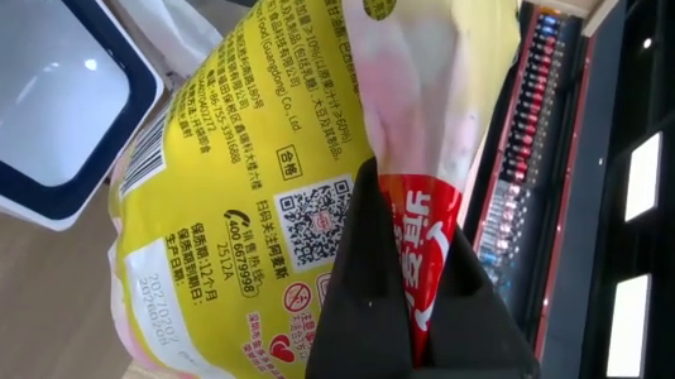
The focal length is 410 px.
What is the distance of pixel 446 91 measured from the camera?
2.56 inches

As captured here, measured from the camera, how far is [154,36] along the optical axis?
0.773ft

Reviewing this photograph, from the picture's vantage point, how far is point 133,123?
0.220 metres

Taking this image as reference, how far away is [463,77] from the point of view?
64mm

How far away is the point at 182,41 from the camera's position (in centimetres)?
23.9

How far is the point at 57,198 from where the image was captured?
0.193 m

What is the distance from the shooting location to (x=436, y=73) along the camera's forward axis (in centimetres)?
6.6

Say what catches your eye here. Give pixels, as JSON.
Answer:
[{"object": "snack bag", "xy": [279, 157]}, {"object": "scanner", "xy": [28, 94]}]

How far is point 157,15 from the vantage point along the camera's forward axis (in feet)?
0.720
